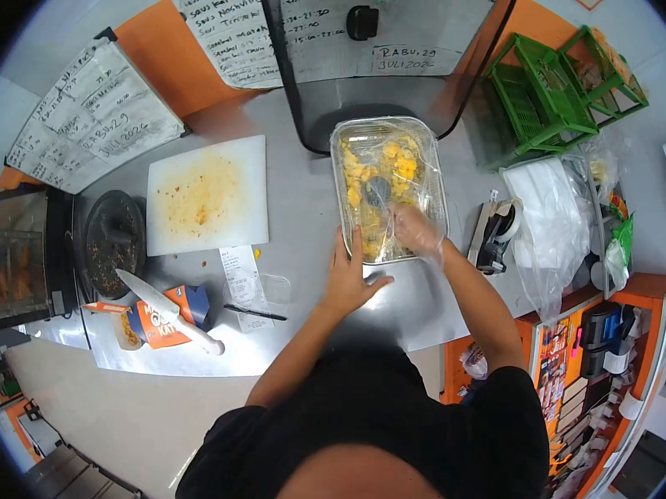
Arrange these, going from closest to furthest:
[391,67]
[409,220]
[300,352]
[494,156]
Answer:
[300,352]
[409,220]
[391,67]
[494,156]

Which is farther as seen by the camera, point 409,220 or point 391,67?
point 391,67

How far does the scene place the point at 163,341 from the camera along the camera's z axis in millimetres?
478

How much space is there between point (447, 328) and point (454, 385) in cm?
103.7

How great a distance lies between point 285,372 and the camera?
0.380m

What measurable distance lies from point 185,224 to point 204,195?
3.27 inches

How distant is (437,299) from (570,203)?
0.489m

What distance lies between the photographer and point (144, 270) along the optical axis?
0.539 meters

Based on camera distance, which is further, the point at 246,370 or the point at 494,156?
the point at 494,156

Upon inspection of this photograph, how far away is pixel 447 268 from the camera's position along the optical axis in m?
0.399

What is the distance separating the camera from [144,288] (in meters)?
0.468

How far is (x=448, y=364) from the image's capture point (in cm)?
124.7

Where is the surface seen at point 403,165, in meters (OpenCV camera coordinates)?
(0.148, -0.180, 0.507)

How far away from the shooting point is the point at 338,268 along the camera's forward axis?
1.555 feet

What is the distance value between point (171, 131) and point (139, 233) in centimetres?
26.7

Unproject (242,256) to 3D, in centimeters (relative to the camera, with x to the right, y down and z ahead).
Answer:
(-20.0, 1.5, 53.8)

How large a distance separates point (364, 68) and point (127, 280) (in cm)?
76.7

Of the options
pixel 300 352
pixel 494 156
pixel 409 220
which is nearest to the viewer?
pixel 300 352

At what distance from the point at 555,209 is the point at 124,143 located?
3.917 feet

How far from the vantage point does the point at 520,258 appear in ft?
1.648

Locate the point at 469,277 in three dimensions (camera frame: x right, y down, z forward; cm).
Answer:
(22.3, 4.6, 37.3)

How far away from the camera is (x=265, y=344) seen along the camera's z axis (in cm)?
54.1
